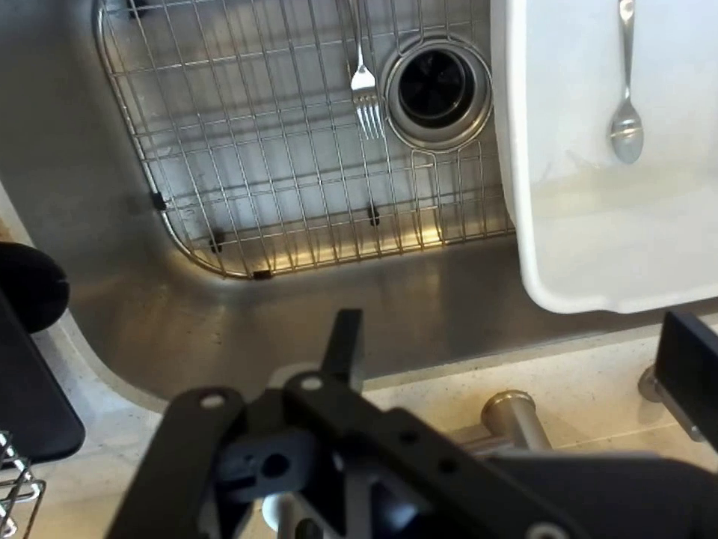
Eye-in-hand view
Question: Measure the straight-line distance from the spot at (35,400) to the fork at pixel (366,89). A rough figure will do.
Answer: Around 16in.

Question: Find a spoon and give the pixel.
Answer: (626,132)

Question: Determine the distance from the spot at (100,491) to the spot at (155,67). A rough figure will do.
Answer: Approximately 16in.

